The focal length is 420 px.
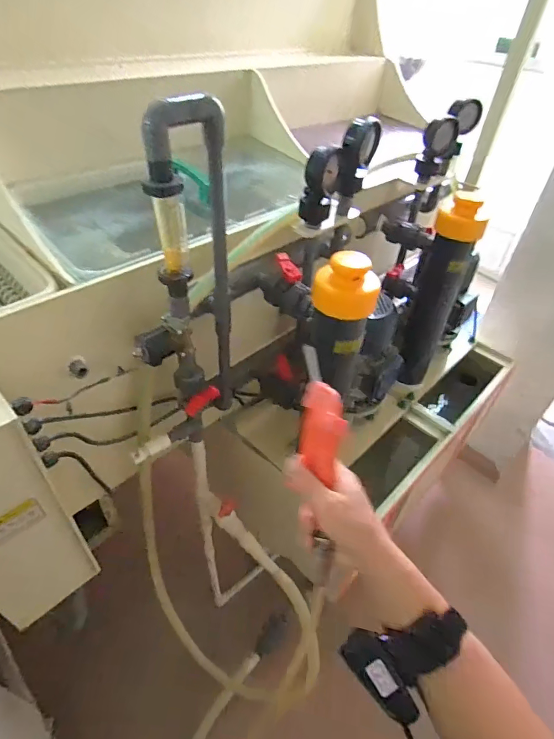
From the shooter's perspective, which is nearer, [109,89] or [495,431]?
[109,89]

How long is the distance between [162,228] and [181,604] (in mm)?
1330

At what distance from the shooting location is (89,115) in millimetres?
887

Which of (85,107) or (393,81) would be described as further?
(393,81)

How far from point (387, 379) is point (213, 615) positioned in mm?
1056

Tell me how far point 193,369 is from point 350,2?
1.22 m

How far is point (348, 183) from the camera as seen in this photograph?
743 millimetres

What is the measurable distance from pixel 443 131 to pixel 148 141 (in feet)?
2.35

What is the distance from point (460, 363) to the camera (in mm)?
1309

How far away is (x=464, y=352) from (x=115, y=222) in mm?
1056

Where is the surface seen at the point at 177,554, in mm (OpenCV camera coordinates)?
(-341, 635, 1434)

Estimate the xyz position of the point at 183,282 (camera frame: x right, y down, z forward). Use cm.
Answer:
(-13.3, -12.4, 59.7)

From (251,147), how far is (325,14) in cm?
54.9

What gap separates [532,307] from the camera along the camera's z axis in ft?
4.59

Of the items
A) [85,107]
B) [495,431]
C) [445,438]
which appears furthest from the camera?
[495,431]

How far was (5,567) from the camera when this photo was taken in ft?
1.83

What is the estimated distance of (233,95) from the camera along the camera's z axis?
976mm

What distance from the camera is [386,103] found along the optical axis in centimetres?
136.4

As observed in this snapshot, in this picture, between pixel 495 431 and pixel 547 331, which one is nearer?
pixel 547 331

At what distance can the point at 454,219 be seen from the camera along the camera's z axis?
87.7cm

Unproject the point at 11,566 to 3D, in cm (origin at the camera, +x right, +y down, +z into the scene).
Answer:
(-35.8, 26.6, 56.4)

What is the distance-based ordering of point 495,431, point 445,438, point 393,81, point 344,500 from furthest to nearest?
point 495,431 > point 393,81 > point 445,438 > point 344,500

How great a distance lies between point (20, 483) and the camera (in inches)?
20.30
